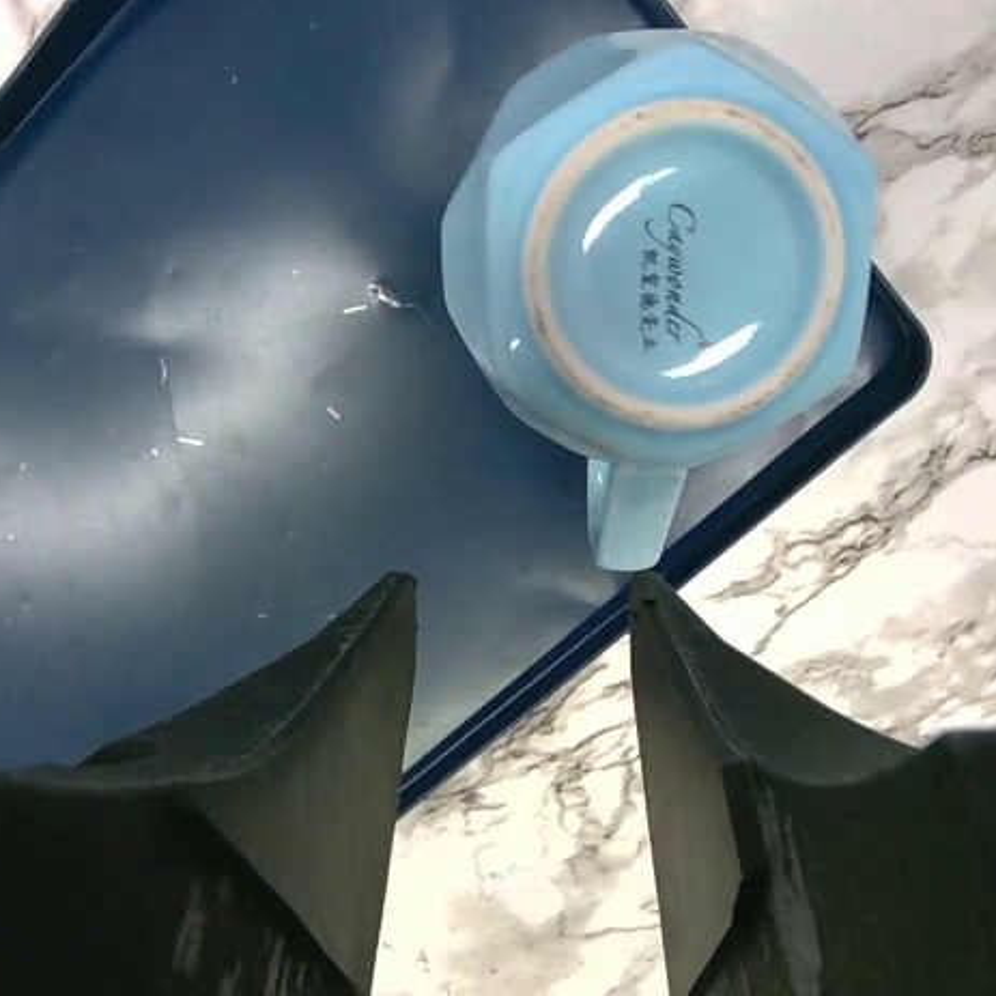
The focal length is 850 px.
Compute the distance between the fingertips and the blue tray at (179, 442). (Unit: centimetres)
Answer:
14.3 centimeters
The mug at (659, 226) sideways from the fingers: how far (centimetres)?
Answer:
2.1 centimeters to the right
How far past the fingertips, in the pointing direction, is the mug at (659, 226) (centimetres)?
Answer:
2.6 centimeters
